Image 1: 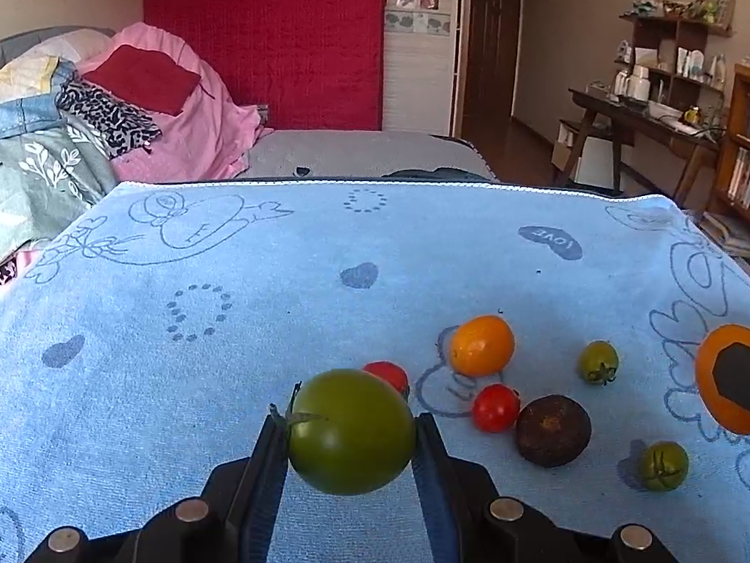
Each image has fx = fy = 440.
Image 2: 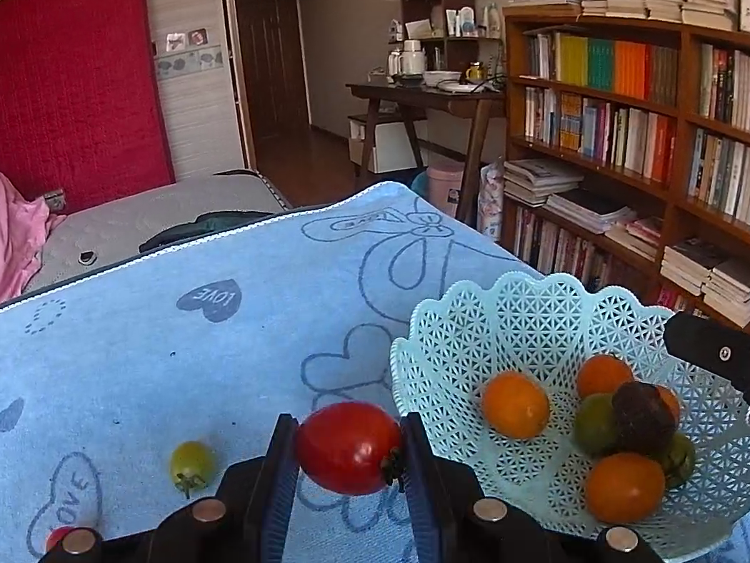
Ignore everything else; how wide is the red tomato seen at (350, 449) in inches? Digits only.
1.0
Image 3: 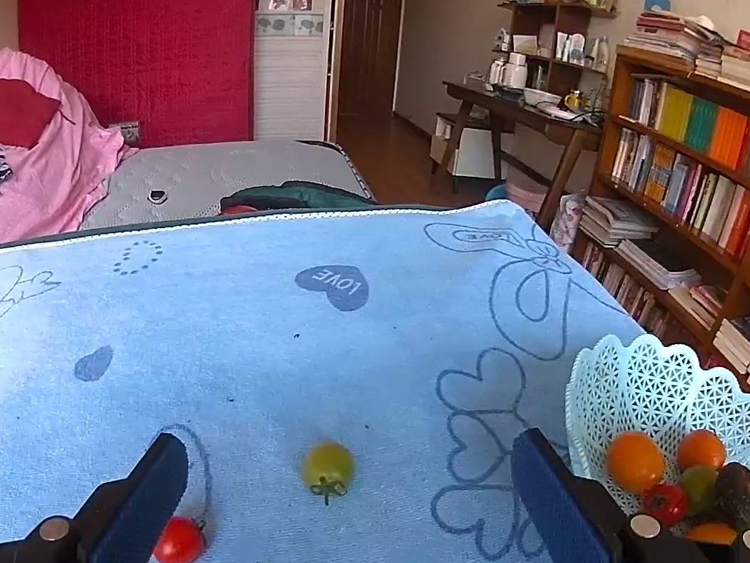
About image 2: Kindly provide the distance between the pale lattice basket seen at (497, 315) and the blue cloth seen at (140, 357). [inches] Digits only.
10.9
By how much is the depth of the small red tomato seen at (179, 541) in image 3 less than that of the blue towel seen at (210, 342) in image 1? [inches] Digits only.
4.2
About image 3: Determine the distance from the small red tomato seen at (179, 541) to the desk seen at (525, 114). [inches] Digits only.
75.7
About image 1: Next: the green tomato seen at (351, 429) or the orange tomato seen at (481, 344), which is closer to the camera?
green tomato
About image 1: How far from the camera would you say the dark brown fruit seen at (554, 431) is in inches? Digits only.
8.0
